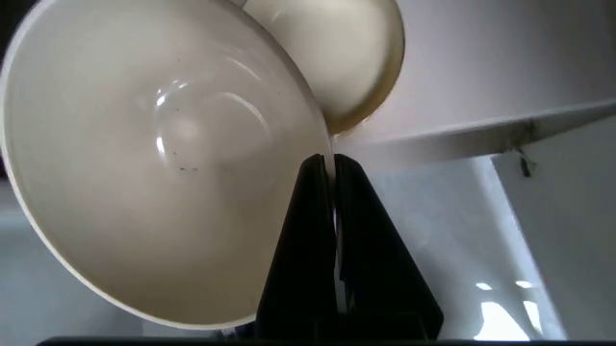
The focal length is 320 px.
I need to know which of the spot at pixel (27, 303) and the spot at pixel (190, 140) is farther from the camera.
the spot at pixel (27, 303)
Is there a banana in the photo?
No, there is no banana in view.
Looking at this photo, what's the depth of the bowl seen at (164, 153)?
197 mm
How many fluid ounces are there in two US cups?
Two US cups hold 16 US fluid ounces.
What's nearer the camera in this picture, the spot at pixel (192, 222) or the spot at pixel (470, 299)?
the spot at pixel (192, 222)
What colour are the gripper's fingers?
Black
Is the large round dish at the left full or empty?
The large round dish is empty.
